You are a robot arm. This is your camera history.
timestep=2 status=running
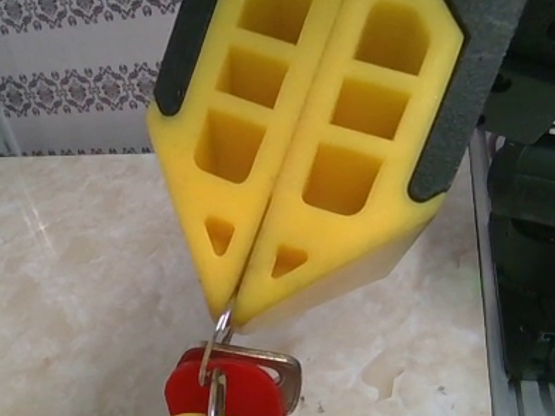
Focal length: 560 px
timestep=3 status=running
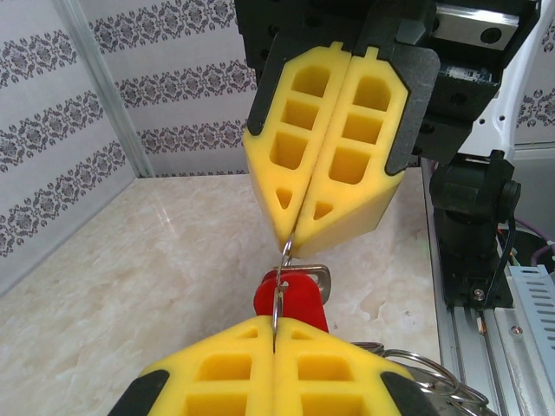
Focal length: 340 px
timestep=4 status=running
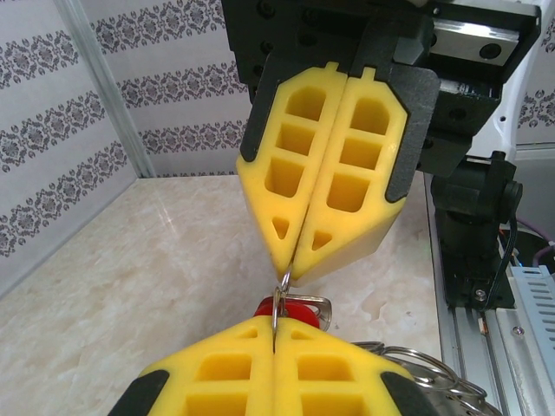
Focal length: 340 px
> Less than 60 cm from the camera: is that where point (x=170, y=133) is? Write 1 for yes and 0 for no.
0
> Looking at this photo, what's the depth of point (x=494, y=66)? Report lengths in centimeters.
11.5 cm.
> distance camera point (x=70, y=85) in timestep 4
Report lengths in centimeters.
77.9 cm.
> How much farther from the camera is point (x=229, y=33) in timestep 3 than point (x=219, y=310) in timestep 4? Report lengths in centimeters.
22.4 cm.
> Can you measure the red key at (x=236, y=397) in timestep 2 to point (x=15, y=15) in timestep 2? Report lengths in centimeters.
85.3 cm.
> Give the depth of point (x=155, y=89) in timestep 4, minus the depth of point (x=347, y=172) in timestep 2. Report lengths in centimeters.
73.6 cm.
